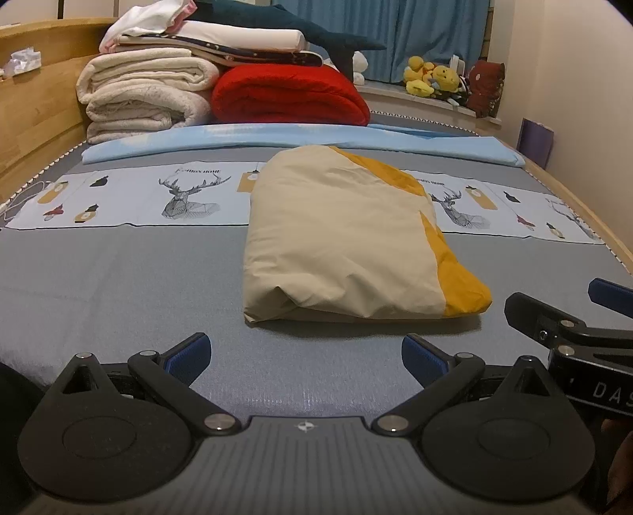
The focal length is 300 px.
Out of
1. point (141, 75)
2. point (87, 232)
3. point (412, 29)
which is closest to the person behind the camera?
point (87, 232)

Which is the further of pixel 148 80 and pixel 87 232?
pixel 148 80

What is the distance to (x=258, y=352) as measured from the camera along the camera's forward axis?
32.3 centimetres

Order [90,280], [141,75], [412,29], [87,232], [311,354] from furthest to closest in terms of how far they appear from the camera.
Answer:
1. [412,29]
2. [141,75]
3. [87,232]
4. [90,280]
5. [311,354]

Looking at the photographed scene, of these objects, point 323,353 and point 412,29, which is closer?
point 323,353

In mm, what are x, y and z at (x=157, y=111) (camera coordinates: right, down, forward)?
(-573, -576, 899)

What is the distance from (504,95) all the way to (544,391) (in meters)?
1.919

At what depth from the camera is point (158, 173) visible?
0.708 m

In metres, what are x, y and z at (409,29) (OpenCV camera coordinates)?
(0.764, -1.773, 1.591)

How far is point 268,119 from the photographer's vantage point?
0.987 metres

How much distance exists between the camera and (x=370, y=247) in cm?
35.7

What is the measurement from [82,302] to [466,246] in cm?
68.8

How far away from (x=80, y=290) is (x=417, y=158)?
1007 mm

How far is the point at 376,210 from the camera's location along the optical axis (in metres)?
0.438

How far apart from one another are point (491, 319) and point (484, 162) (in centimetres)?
92.6

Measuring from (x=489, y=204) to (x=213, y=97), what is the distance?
0.977 m

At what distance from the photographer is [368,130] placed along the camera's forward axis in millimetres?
1003

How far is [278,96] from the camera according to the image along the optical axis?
0.917 m

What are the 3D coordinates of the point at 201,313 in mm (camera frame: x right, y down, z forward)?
(-138, 64, 360)

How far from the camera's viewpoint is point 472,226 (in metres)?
0.590

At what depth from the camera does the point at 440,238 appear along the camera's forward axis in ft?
1.415

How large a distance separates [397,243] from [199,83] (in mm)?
986

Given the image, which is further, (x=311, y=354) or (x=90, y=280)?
(x=90, y=280)
